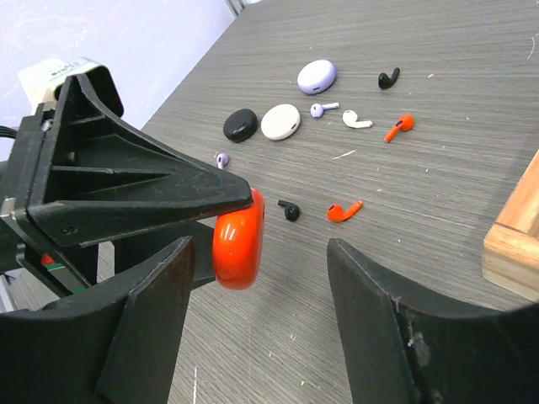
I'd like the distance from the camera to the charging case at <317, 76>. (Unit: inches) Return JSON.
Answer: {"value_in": 15.8}
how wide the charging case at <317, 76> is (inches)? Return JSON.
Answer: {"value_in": 1.9}
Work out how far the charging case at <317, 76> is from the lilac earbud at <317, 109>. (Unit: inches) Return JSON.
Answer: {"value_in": 2.0}
